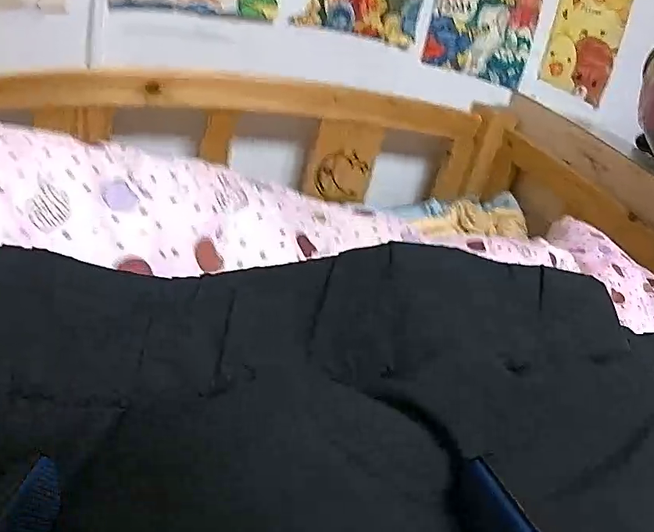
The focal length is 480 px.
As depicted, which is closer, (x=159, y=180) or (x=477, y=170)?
(x=159, y=180)

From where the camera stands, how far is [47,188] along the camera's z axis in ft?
0.651

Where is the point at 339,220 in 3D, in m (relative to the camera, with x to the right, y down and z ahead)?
(0.009, -0.031, 0.325)

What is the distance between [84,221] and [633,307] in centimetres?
44.4

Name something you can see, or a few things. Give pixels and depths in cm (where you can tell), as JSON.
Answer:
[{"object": "pink apple-print quilt", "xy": [81, 206], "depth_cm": 20.7}, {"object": "large black garment", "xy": [237, 339]}]

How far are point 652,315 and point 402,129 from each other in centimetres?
54.8

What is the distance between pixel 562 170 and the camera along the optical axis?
2.464 feet

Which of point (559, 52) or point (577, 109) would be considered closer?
point (559, 52)

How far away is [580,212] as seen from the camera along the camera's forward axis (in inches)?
28.23

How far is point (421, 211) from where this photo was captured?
0.855m

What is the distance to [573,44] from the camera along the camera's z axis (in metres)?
0.907

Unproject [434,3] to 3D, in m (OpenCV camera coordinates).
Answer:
(0.205, -0.474, 0.764)

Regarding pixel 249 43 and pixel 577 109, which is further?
pixel 577 109

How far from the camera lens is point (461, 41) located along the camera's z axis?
0.824m

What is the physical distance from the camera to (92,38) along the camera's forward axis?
0.603 m

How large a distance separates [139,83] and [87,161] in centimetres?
47.5

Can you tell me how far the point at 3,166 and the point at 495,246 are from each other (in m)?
0.355

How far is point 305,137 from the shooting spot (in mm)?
803
